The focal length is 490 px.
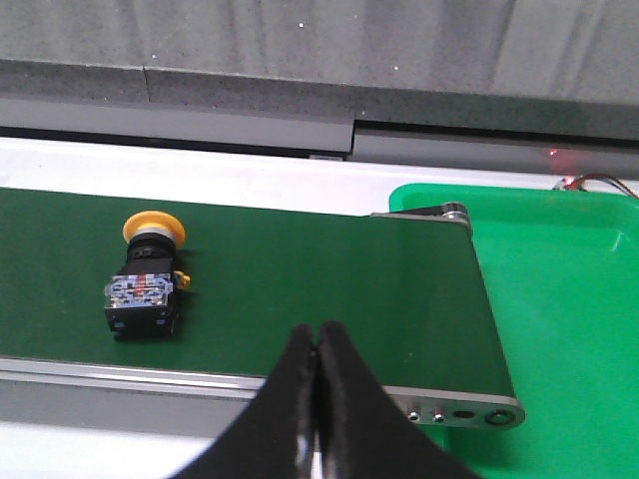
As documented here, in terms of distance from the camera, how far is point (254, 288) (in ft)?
1.046

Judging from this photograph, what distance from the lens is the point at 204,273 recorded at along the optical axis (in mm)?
326

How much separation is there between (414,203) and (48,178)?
37.9 cm

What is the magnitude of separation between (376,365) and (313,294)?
0.063 metres

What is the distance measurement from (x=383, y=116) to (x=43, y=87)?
360mm

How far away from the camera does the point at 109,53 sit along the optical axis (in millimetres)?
528

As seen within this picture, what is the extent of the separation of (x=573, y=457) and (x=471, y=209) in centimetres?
23.7

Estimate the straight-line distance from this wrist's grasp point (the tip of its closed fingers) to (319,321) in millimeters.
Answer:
186

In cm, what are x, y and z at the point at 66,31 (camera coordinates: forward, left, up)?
(56.8, 28.6, 22.5)

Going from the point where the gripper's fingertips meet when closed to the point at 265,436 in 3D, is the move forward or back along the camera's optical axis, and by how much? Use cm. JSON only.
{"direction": "back", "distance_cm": 4.7}

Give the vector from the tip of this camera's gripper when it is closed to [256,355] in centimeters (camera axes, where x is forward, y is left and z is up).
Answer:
(16.4, 3.7, -4.1)

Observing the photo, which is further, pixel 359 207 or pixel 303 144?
pixel 303 144

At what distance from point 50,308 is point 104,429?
0.272ft

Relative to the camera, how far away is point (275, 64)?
53.2 centimetres

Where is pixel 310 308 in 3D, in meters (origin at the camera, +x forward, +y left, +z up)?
(0.308, 0.004, -0.051)

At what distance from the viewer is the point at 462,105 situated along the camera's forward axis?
0.510 metres

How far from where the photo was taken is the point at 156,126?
1.831 feet

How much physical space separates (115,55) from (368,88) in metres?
0.271

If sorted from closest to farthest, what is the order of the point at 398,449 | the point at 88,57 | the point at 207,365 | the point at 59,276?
the point at 398,449, the point at 207,365, the point at 59,276, the point at 88,57

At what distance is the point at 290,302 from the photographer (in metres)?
0.311

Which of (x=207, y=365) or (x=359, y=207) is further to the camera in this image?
(x=359, y=207)

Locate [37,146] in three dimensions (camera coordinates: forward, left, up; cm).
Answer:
(56.0, 31.5, 9.2)

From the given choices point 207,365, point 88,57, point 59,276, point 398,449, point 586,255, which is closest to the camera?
point 398,449

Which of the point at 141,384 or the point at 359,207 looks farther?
the point at 359,207

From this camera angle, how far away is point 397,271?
336 millimetres

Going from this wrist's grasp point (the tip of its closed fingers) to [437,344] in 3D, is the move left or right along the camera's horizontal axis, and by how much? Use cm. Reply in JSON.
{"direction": "right", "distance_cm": 6.9}

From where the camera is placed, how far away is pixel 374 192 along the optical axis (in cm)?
52.4
